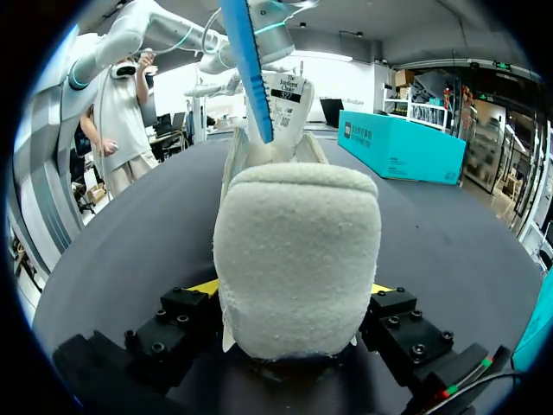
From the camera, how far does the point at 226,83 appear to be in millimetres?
1300

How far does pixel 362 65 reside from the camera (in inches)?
126.24

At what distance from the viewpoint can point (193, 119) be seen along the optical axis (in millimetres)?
1723

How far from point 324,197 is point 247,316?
4.9 cm

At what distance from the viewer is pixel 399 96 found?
323.3 centimetres

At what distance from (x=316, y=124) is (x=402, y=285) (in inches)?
63.33

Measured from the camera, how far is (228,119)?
3.711m

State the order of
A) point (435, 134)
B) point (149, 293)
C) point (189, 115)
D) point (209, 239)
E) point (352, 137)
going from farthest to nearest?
point (189, 115)
point (352, 137)
point (435, 134)
point (209, 239)
point (149, 293)

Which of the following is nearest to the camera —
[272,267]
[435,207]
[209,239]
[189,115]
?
[272,267]

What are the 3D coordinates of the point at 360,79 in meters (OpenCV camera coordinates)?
(1.777, -3.367, 3.400)

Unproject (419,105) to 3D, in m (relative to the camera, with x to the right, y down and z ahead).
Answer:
(2.504, -2.089, 2.377)

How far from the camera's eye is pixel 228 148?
61.4cm

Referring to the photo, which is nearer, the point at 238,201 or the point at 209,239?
the point at 238,201

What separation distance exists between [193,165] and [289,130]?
40.3cm

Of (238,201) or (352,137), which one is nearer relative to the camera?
(238,201)

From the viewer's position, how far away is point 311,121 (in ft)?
5.636

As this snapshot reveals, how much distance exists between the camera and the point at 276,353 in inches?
2.15

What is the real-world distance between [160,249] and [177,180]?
0.801ft

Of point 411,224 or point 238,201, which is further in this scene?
point 411,224

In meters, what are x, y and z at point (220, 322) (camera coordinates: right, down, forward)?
(-0.039, 0.061, 0.083)

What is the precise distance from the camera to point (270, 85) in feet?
0.502

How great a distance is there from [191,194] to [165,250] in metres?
0.149

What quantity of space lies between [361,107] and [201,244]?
4.500m
